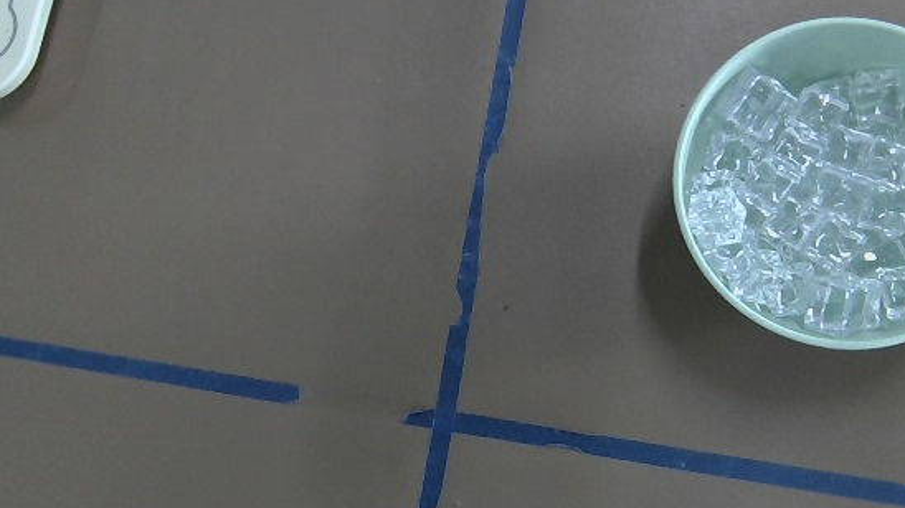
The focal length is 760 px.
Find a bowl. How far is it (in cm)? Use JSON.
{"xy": [691, 155], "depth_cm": 32.7}
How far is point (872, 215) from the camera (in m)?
0.330
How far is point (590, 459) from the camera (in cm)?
35.8
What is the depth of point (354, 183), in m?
0.382
